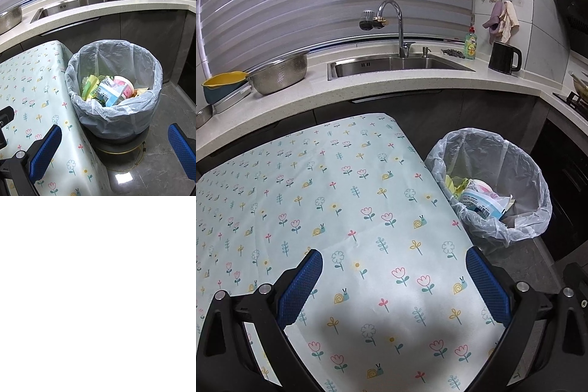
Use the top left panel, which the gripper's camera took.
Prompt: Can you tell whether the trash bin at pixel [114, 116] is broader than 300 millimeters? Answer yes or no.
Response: No.

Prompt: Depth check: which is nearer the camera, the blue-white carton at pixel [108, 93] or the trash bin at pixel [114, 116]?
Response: That's the trash bin.

